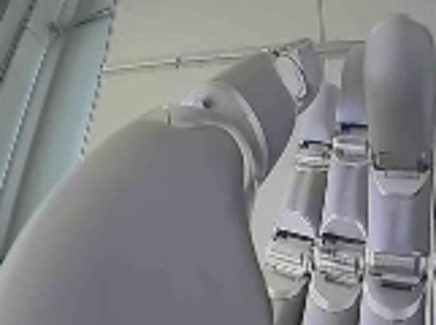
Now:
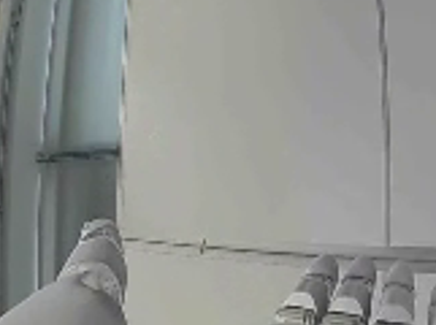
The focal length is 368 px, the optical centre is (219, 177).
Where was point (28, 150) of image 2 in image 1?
out of view
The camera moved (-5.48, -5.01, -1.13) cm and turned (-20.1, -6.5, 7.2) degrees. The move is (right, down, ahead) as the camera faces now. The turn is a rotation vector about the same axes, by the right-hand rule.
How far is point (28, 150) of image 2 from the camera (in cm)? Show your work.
Same point in image 1: out of view, so can't triangulate
Depth by eye ≈ 163.0 cm
